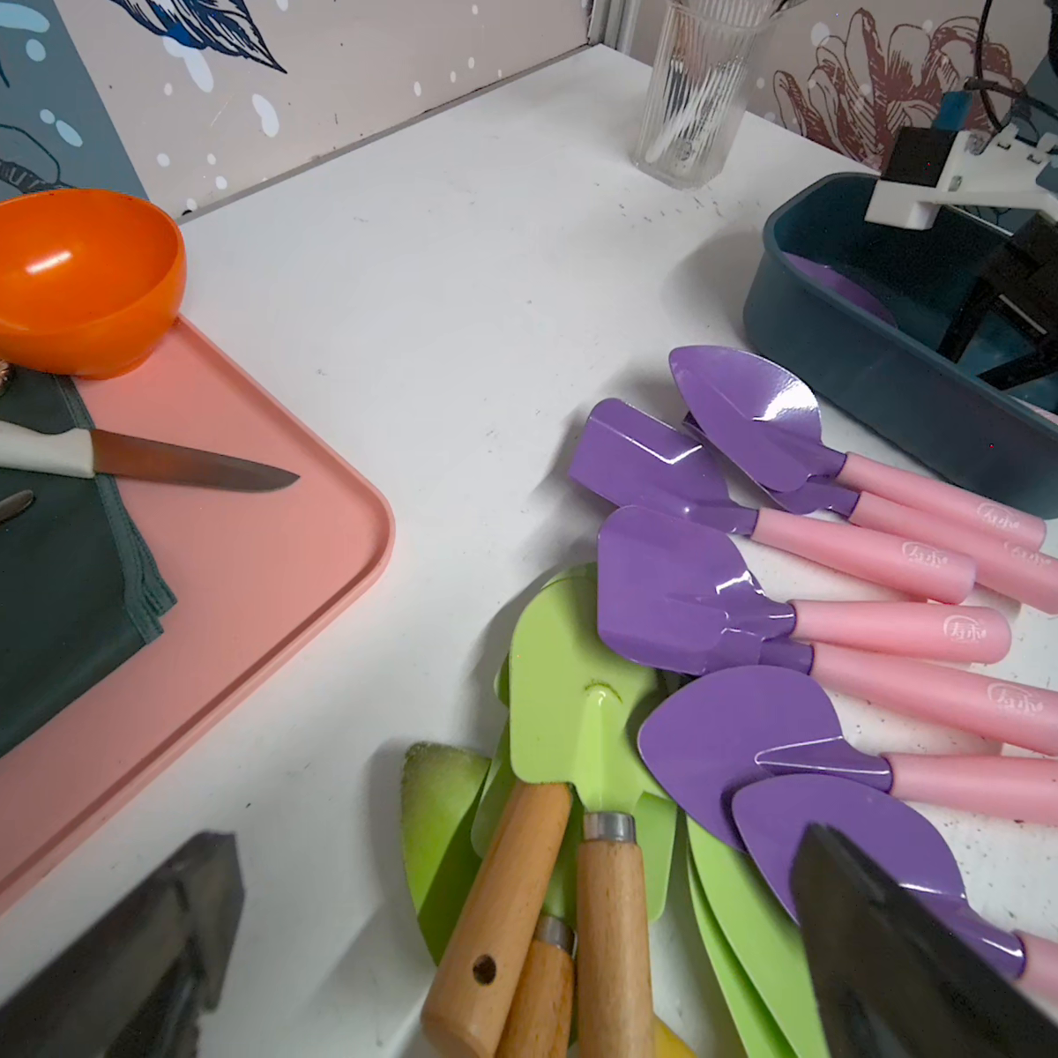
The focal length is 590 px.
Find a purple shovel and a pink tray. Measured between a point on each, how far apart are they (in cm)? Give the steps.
Purple shovel: pixel (643, 465), depth ≈ 31.3 cm
Pink tray: pixel (266, 563), depth ≈ 27.6 cm
Difference in the image plane ≈ 18.8 cm
Depth difference = 31.3 - 27.6 = 3.7 cm
Distance = √(difference in the image plane² + depth difference²) = √(18.8² + 3.7²) = 19.2 cm
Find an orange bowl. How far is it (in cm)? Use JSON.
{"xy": [55, 277], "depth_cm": 32.1}
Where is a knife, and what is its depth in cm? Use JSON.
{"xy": [78, 453], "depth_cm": 28.2}
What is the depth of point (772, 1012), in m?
0.191
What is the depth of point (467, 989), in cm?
16.4
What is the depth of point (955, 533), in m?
0.299
